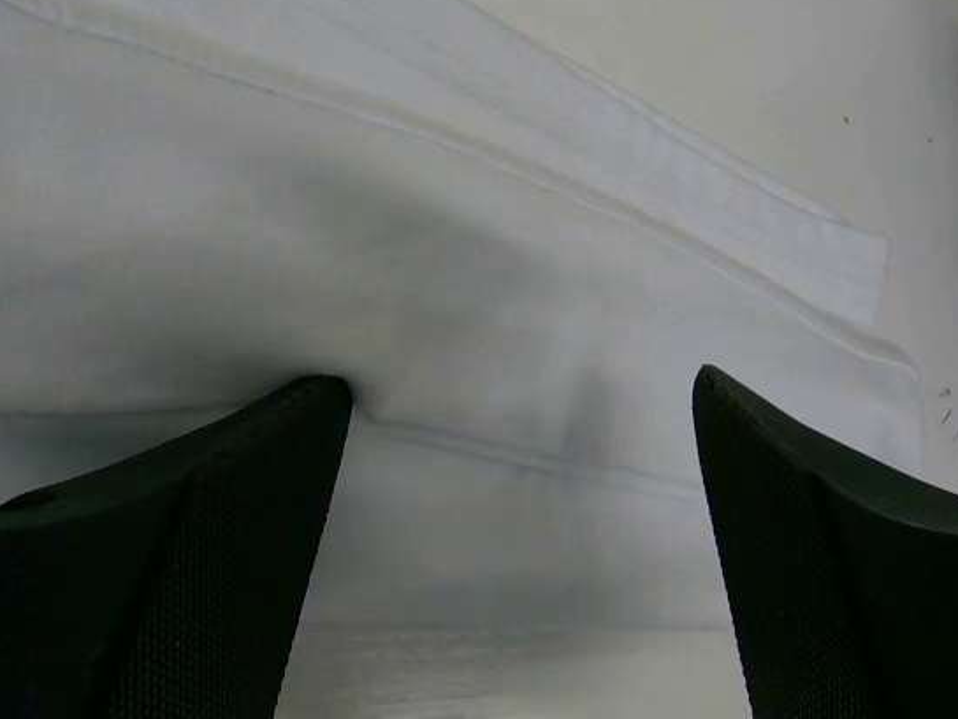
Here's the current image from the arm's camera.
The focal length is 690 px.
Q1. Lateral shift needed to align the end effector with the cloth at (268, 164)? Report lengths in centimeters. No need to be exact.
A1. left: 6

Q2. how far do I still have to push forward to be even with the cloth at (268, 164)
Report lengths in centimeters. No need to be exact. Digits only.
A2. 4

